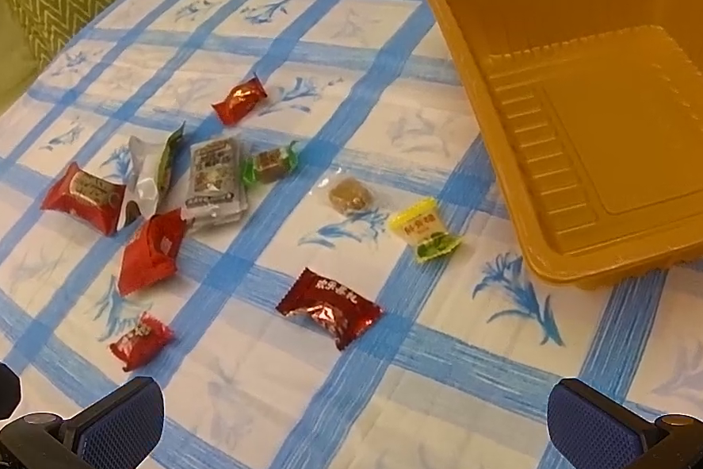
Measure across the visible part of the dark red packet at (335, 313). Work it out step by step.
Actual span: about 5.0 cm
Opposite edges: (291, 286), (364, 331)
Apparent span = sqrt((364 - 291)^2 + (331 - 286)^2) = 86 px
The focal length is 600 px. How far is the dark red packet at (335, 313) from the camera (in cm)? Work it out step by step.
Depth = focal length * actual span / apparent span = 600 * 5.0 / 86 = 34.9 cm
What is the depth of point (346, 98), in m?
0.465
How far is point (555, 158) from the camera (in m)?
0.365
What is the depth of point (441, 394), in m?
0.294
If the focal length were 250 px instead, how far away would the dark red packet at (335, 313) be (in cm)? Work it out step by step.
Depth = focal length * actual span / apparent span = 250 * 5.0 / 86 = 14.5 cm
